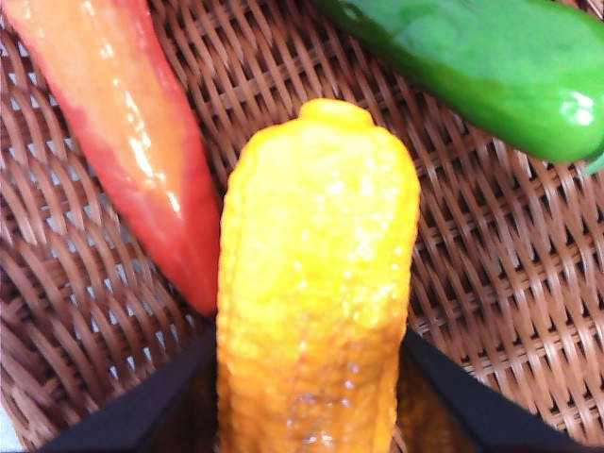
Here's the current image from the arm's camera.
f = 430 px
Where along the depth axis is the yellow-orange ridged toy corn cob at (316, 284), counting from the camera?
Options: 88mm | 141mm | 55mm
88mm
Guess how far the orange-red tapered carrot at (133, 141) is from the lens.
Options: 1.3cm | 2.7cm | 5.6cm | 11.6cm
11.6cm
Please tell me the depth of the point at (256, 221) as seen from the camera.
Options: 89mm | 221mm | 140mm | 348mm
89mm
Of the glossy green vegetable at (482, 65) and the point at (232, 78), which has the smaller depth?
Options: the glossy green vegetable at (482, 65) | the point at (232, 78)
the glossy green vegetable at (482, 65)
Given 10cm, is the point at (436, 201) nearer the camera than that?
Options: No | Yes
No
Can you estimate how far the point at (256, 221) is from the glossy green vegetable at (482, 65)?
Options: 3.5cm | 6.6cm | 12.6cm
6.6cm
